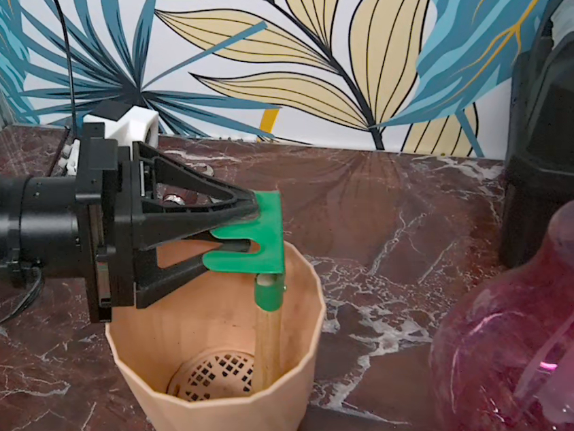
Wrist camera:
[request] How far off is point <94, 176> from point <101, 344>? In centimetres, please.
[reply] 24.4 centimetres.
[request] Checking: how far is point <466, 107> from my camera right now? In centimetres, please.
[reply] 61.6 centimetres.
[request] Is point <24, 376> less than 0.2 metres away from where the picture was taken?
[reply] No.
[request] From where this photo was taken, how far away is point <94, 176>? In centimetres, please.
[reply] 21.6 centimetres.
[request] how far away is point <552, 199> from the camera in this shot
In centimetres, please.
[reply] 41.4 centimetres.
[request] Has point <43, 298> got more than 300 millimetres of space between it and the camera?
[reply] Yes.
